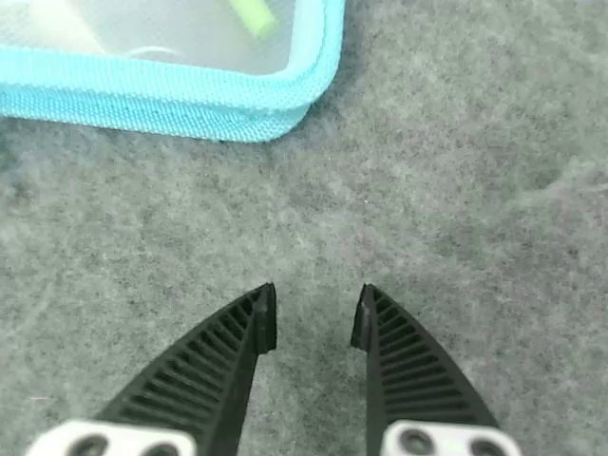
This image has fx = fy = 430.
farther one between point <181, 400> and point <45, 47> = Point <45, 47>.
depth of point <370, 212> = 6 in.
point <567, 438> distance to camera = 5 in.
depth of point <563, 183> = 6 in.
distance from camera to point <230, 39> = 6 in.
